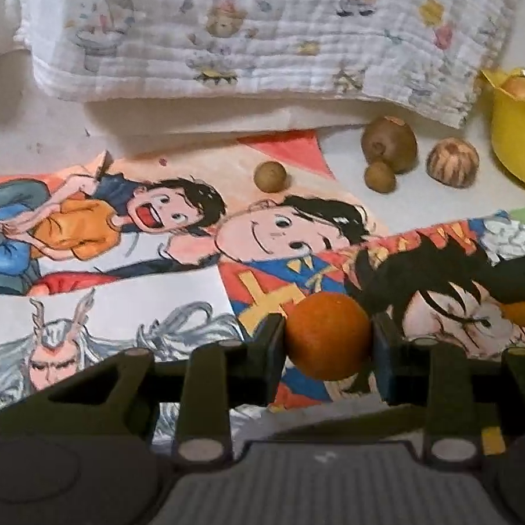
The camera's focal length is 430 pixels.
In a left-right flipped copy of this picture, which side would the small orange fruit seen at (327, 329) be on relative to the striped round fruit seen at (453, 162), left or right?
=> right
Which way would a fan aimed from the striped round fruit seen at (453, 162) at the small orange fruit seen at (327, 329) push the air, left or right as seen by the camera?
=> left
Does dragging the kiwi leftward take it away from the middle of the image?
=> no
With y measured upward from the image's bottom edge, is the y of the striped round fruit seen at (453, 162) greater than the y of the small orange fruit seen at (327, 329)?
=> yes
Does `assert z(the small orange fruit seen at (327, 329)) <= z(the kiwi)` pass, with z the distance along the camera's optical axis?
=> yes
Is a small rightward camera yaw a good way to centre the kiwi?
=> yes
